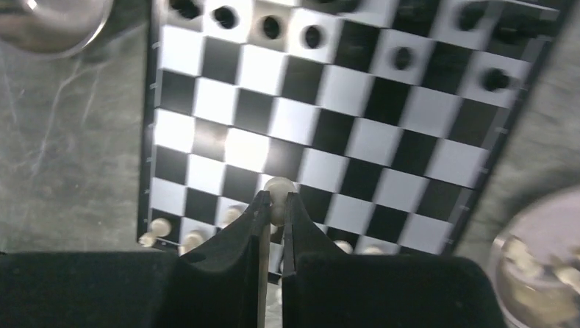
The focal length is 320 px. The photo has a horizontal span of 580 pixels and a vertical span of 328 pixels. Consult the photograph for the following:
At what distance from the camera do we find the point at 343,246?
0.27 metres

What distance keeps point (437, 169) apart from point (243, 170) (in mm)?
153

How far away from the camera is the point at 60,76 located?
0.28 meters

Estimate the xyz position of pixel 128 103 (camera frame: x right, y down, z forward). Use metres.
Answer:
(-0.143, -0.054, 0.279)

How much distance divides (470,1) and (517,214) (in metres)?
0.17

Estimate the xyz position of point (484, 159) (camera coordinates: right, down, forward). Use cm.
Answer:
(14.4, -0.4, 23.4)

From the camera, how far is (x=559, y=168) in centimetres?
24.4

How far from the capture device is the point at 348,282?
0.03 m

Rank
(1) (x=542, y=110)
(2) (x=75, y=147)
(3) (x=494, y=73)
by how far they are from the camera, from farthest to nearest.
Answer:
1. (2) (x=75, y=147)
2. (1) (x=542, y=110)
3. (3) (x=494, y=73)

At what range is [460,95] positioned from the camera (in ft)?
0.72

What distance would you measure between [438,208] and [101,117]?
0.993ft

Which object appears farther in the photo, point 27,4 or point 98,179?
point 98,179

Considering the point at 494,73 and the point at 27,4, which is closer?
the point at 494,73

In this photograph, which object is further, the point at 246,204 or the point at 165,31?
the point at 246,204

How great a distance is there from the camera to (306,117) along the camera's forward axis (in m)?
0.24

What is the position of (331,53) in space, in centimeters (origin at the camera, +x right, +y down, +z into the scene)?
(2.9, -7.8, 22.4)

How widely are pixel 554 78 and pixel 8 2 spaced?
41.8cm

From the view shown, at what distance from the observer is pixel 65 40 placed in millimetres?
250

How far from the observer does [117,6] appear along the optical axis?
9.89 inches

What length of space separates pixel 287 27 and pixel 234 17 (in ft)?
0.13

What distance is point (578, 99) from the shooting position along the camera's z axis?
22.6 cm

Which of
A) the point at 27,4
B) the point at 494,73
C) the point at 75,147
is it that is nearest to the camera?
the point at 494,73

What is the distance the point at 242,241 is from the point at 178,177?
0.21 m
